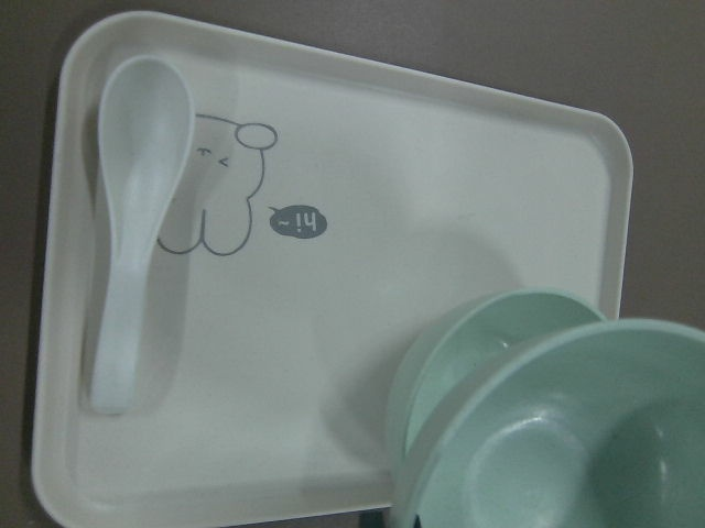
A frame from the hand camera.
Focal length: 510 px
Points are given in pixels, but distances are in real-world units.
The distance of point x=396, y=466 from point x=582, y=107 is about 23.6 centimetres.
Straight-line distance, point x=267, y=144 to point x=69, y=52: 8.5 centimetres.
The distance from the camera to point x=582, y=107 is 31.0 centimetres.
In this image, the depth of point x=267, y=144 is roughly 24.0 centimetres.
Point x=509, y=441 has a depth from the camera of 19.9 centimetres.
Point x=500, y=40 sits 28.5 centimetres from the camera.
